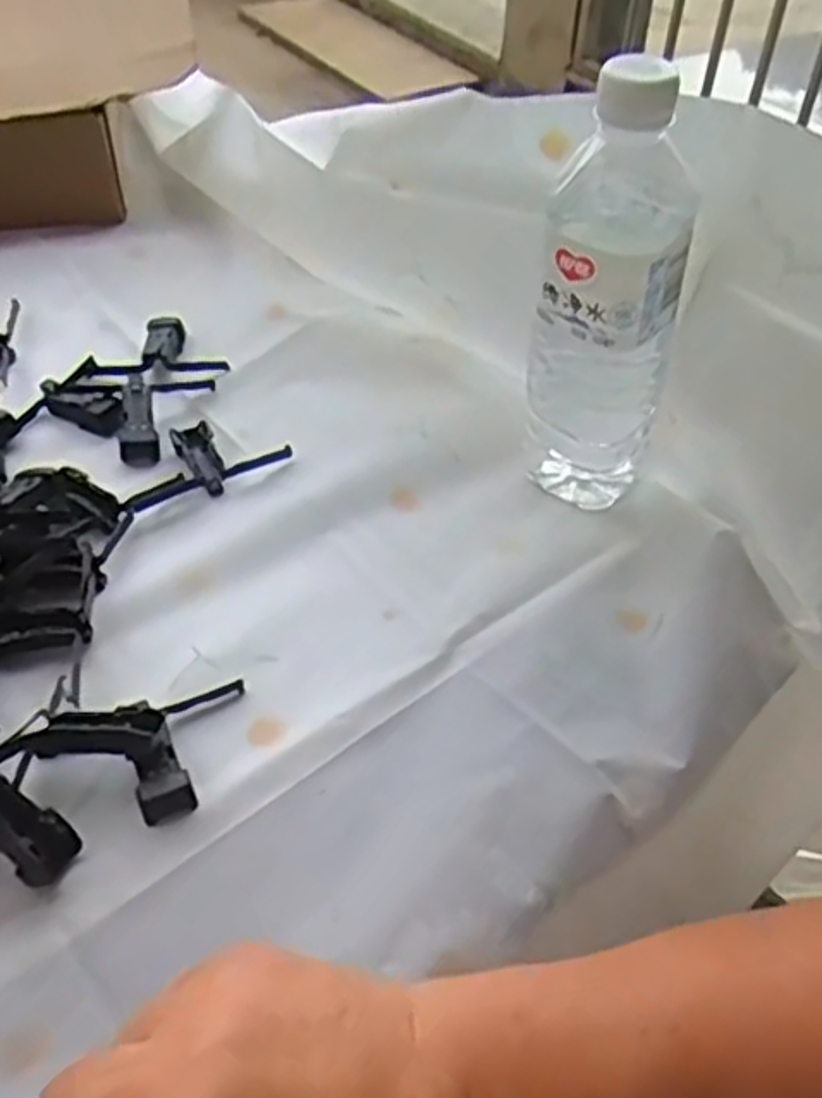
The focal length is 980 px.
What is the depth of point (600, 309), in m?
0.427
